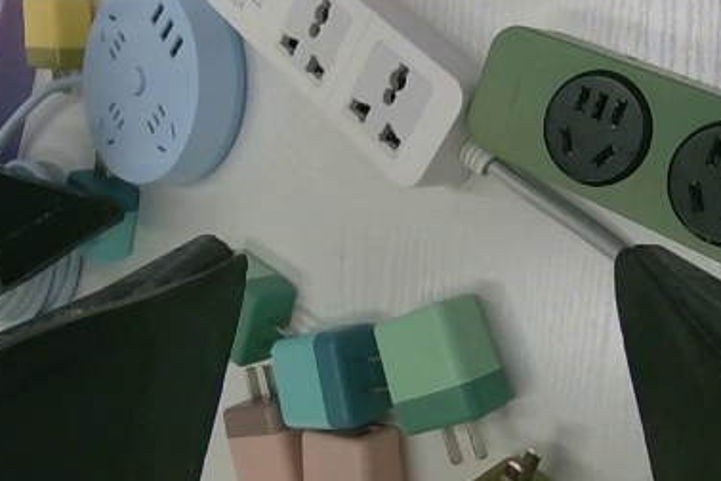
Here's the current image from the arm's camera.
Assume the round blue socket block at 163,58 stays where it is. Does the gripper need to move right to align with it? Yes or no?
no
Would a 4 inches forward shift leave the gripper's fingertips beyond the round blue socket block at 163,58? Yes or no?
no
